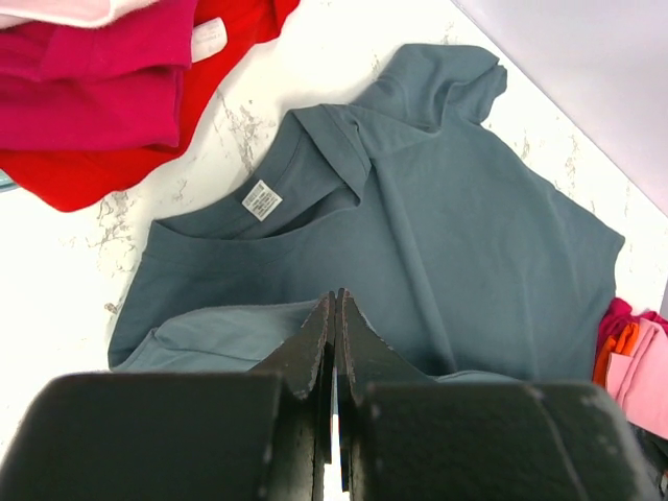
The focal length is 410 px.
The point at (x=464, y=211) farther than the point at (x=80, y=400) by (centimeters)? Digits only.

43.9

Relative to the camera, is the point at (x=619, y=282) farther off than the point at (x=119, y=89)? Answer yes or no.

Yes

Tell me the distance from the viewpoint to the point at (x=244, y=24). Answer in centimeters. Digits only.

25.5

Depth estimate for the point at (x=32, y=139), please. Answer in centimeters. Digits only.

18.4

